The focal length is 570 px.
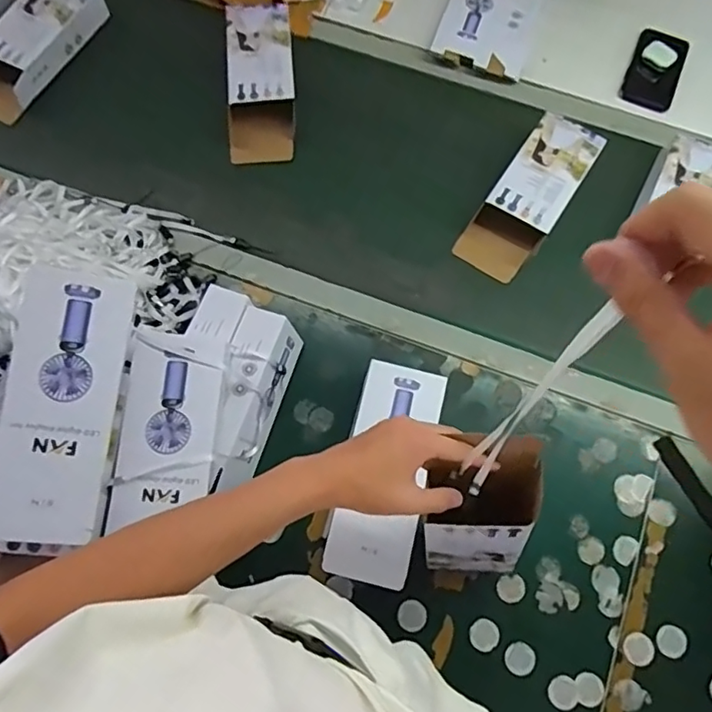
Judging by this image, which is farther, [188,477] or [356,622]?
[188,477]

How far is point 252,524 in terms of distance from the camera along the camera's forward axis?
0.408m

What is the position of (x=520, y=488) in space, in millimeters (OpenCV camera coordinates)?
(142, 115, 497)

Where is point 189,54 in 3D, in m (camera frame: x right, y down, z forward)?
(-0.283, -0.513, 0.977)

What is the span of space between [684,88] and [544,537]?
72.5 cm

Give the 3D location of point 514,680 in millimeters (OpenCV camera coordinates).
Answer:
(182, 371, 657)

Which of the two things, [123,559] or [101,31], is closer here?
[123,559]

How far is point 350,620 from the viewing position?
457 millimetres

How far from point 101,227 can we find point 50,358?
0.962ft

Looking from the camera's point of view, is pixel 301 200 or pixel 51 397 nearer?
pixel 51 397

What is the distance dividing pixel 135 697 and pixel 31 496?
0.954 ft

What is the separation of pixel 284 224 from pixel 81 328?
1.195 feet

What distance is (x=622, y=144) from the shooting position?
0.851 meters

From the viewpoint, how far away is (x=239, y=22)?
0.867m

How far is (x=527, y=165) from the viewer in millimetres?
804

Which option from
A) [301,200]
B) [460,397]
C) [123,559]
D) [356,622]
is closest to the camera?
[123,559]

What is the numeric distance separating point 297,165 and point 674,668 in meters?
0.808

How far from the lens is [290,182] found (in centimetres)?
84.7

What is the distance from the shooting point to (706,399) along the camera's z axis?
195 millimetres

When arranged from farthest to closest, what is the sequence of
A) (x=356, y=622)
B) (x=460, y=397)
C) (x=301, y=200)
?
(x=301, y=200), (x=460, y=397), (x=356, y=622)

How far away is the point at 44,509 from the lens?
20.66 inches

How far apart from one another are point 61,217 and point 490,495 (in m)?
0.670

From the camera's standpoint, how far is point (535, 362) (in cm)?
77.0
